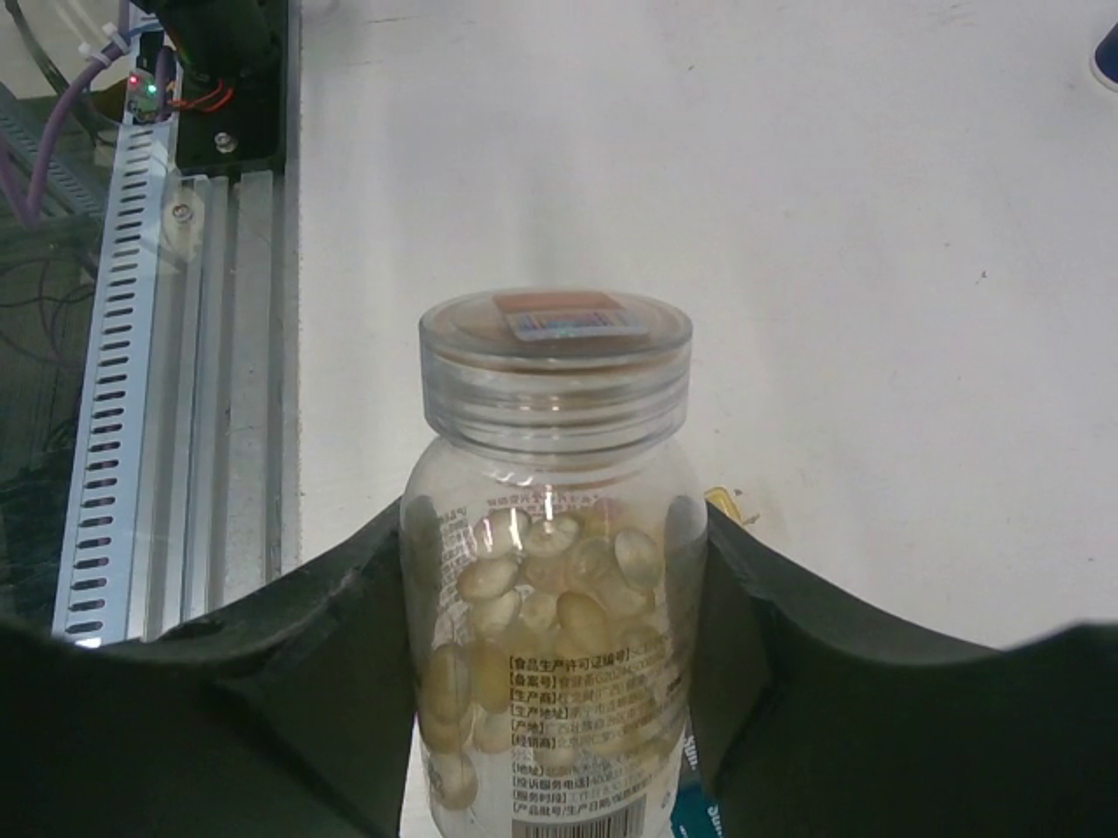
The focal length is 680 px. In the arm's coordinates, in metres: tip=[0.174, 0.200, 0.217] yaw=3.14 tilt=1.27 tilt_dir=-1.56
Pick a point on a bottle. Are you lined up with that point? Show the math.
Bottle: at (552, 524)
Going straight down, the gripper lands at: (555, 504)
Gap right in the picture ≈ 0.001 m
Gap up in the picture ≈ -0.018 m
Picture right, in the arm's axes = (cos(yaw), sin(yaw)) = (cos(3.14), sin(3.14)) = (-1.000, 0.002)
Picture up, in the arm's axes = (-sin(yaw), cos(yaw)) = (-0.002, -1.000)
Move = gap right * picture right + gap up * picture up = 0.001 * (-1.000, 0.002) + (-0.018) * (-0.002, -1.000) = (-0.001, 0.018) m
Goal = tip + move = (0.174, 0.200) + (-0.001, 0.018) = (0.173, 0.218) m
Length of the move = sqrt((-0.001)^2 + 0.018^2) = 0.018 m
Lined up (within 0.02 m)? 0.018 < 0.02, so yes
